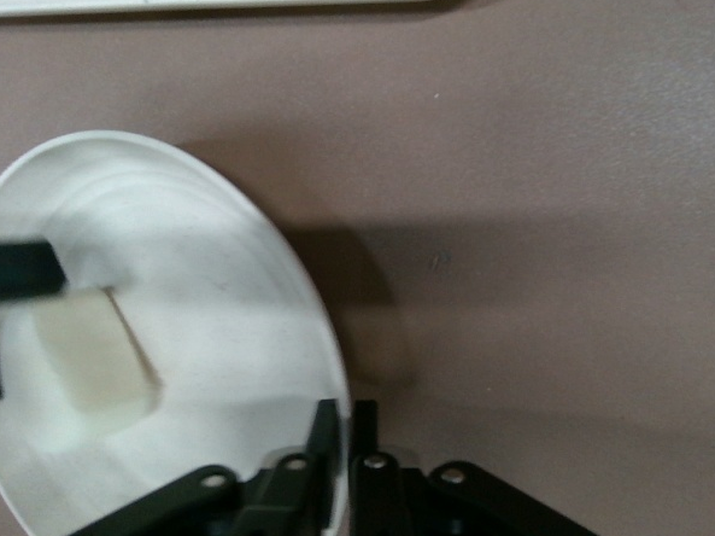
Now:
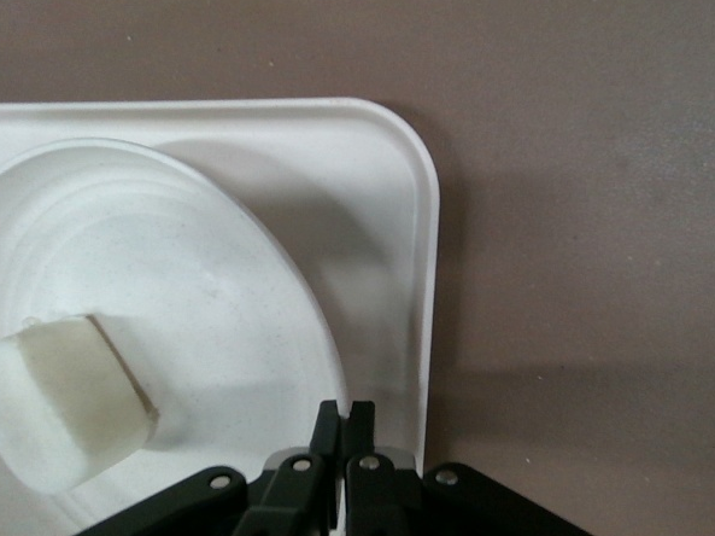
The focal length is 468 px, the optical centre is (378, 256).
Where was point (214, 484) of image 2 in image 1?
on the gripper
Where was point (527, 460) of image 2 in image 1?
out of view
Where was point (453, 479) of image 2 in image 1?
on the gripper
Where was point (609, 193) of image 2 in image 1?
out of view
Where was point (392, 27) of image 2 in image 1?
out of view
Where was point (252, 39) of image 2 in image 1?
out of view
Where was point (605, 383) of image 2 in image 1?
out of view
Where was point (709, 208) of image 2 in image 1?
out of view
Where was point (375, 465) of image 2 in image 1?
on the gripper
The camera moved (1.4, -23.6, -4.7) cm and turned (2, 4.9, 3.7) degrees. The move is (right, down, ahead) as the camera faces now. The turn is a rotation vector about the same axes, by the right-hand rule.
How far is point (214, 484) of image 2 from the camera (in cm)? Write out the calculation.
Match in image 1: it moves with the camera, so can't triangulate
Estimated depth ≈ 10.7 cm
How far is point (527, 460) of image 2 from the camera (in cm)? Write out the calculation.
Match in image 1: out of view, so can't triangulate
Estimated depth ≈ 16.5 cm
